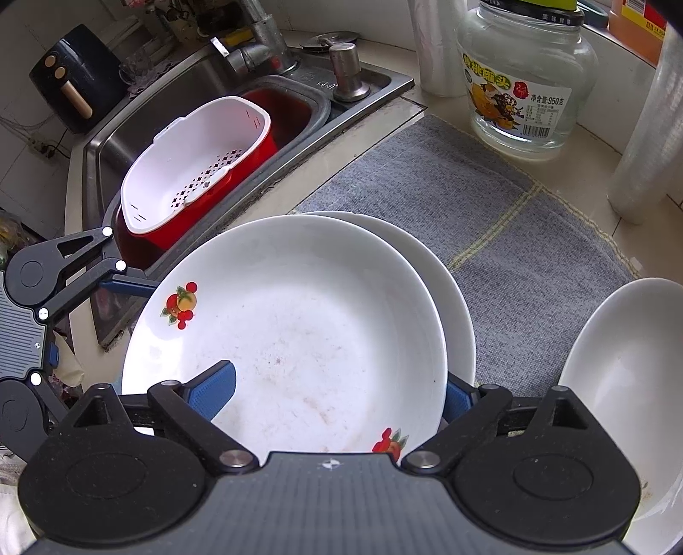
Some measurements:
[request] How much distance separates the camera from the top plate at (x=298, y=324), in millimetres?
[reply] 169 millimetres
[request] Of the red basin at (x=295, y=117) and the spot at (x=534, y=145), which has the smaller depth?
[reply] the spot at (x=534, y=145)
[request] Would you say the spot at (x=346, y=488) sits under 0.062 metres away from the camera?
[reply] yes
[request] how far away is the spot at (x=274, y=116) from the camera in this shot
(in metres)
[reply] 0.348 metres
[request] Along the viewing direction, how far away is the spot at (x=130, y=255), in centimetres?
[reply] 32.9 centimetres
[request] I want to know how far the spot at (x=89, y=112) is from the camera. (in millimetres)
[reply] 535 millimetres
